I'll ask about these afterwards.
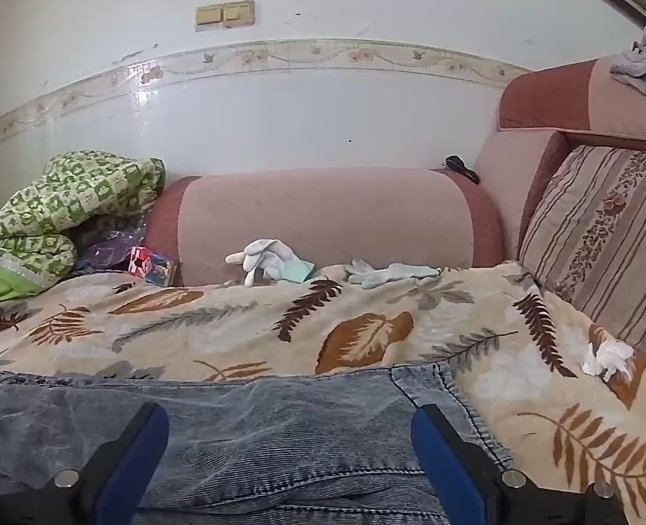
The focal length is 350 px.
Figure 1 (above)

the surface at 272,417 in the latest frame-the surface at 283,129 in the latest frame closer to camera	The surface at 272,417 in the latest frame.
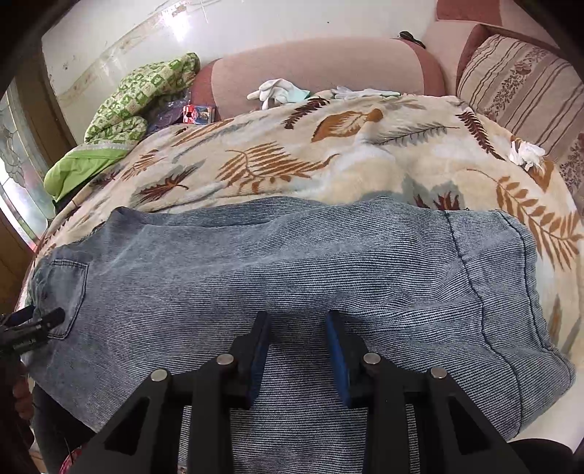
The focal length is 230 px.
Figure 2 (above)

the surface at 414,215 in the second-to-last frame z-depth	0.73 m.
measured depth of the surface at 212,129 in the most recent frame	0.46 m.
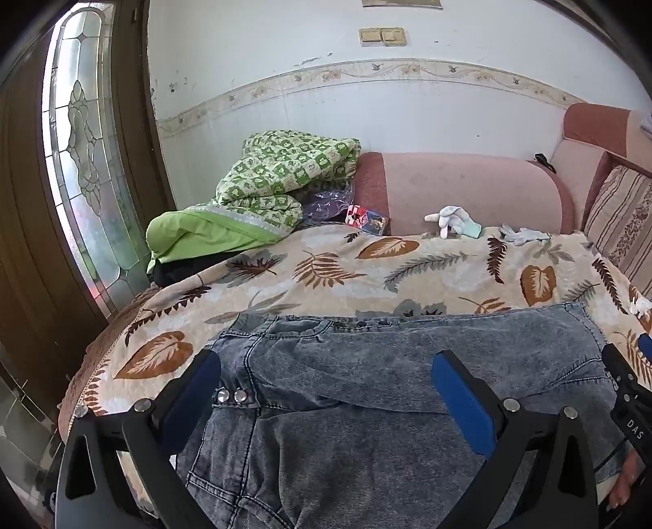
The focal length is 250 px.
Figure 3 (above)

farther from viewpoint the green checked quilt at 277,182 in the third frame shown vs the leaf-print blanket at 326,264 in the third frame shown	The green checked quilt.
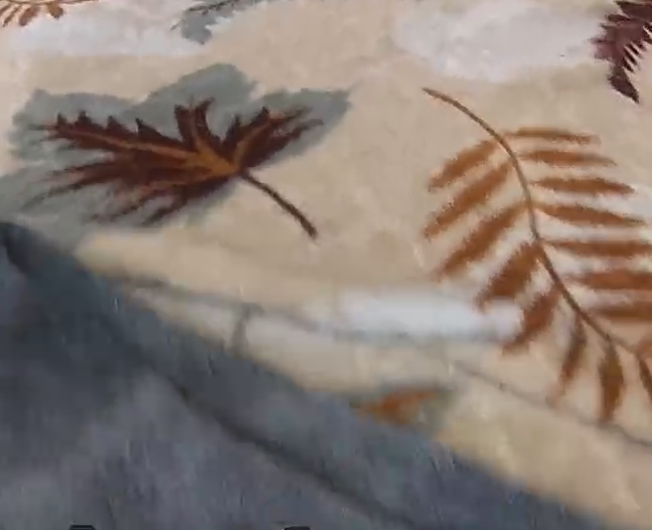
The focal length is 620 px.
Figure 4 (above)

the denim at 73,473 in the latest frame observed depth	0.15 m.
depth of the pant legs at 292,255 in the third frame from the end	0.13 m.
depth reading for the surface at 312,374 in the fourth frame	0.18 m.
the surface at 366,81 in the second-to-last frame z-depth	0.70 m.
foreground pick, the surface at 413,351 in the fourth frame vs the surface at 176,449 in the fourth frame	The surface at 176,449 in the fourth frame.
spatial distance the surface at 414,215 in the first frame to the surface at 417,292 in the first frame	0.21 m.
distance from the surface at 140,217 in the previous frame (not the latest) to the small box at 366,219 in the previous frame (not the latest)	0.92 m.
